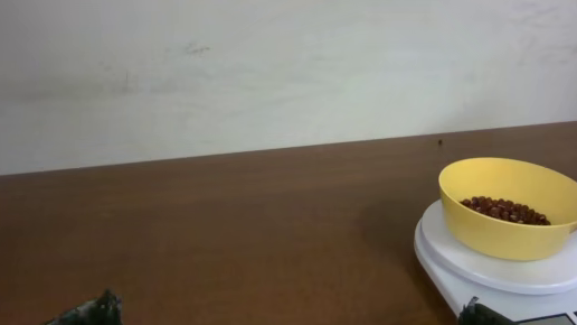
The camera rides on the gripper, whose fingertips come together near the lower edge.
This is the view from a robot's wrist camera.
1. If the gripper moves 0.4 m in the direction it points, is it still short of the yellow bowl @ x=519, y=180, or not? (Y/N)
N
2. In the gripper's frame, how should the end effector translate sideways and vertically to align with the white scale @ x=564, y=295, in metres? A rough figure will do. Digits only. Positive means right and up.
(0.22, -0.13)
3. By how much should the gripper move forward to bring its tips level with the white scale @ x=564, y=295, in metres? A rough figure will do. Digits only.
0.15
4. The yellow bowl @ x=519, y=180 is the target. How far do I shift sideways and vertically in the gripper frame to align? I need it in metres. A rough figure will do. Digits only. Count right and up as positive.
(0.23, -0.08)
